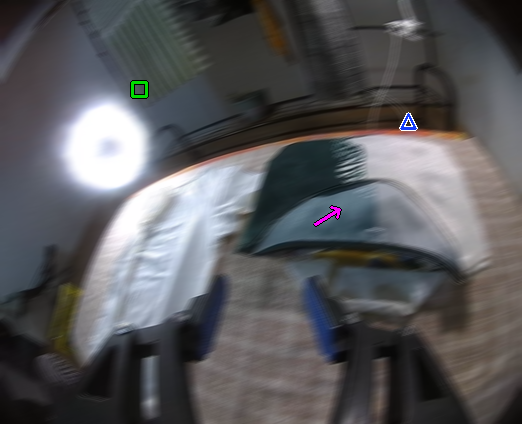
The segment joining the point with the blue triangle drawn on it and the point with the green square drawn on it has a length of 142.5 centimeters.
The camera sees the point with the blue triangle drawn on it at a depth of 75.9 centimeters.
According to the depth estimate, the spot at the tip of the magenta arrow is 18.9 centimeters from the camera.
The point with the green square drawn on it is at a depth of 69.4 centimeters.
